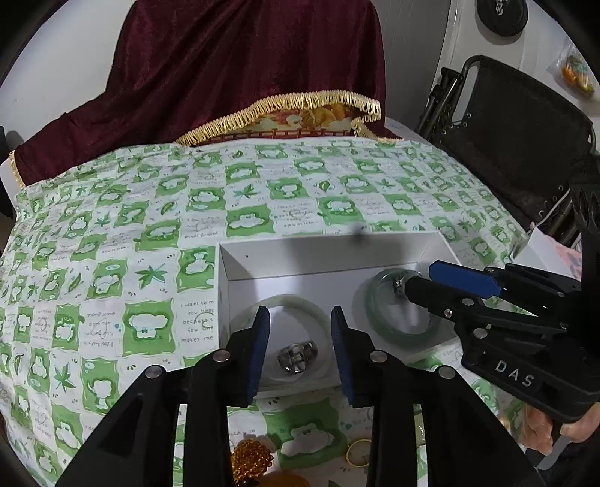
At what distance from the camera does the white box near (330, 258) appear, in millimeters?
Looks like 177 mm.

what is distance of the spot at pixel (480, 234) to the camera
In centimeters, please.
It's 26.1 cm away.

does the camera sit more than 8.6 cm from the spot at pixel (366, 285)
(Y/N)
Y.

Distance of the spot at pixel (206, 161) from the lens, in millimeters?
It's about 291 mm away.

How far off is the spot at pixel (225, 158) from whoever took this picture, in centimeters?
It's 29.6 cm away.

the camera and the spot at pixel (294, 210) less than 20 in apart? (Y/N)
Y.

